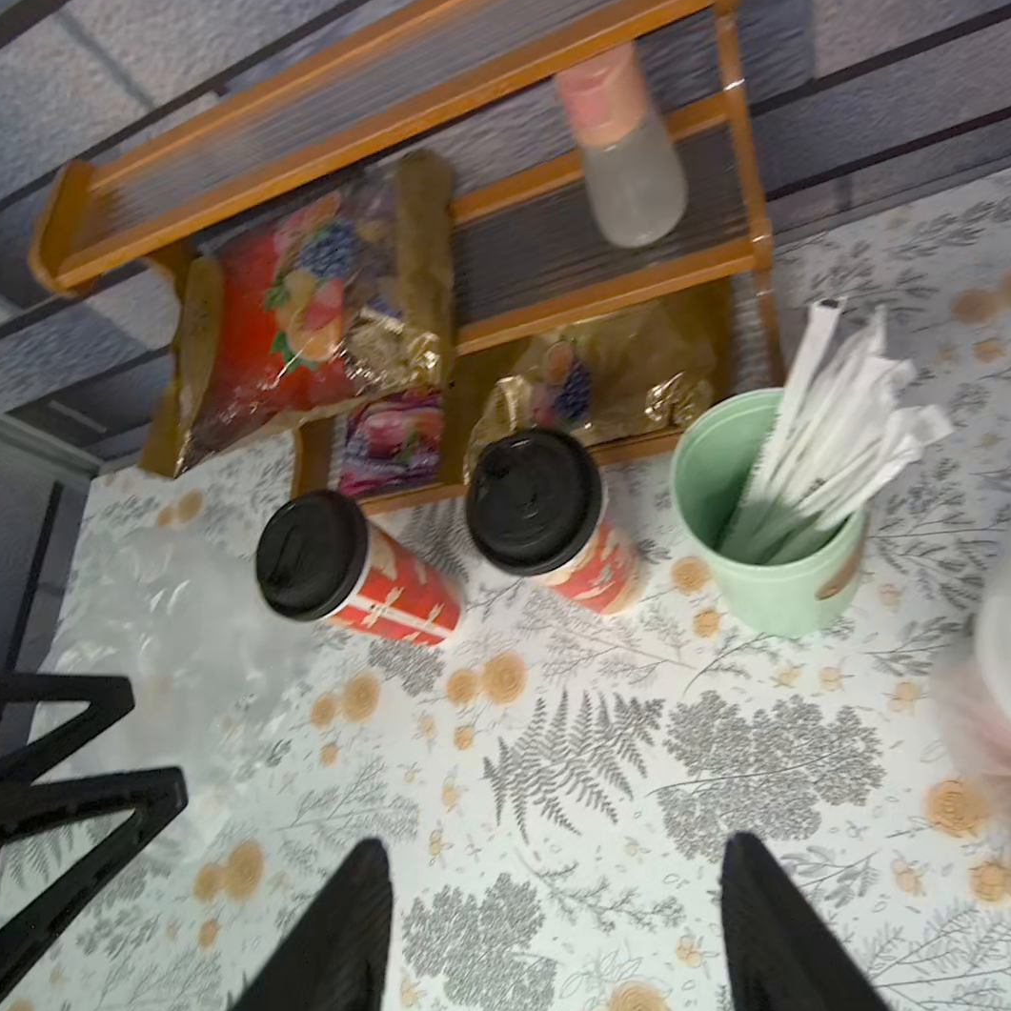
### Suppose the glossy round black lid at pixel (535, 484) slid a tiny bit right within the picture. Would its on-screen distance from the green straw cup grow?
no

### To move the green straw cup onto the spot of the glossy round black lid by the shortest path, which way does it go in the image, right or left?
left

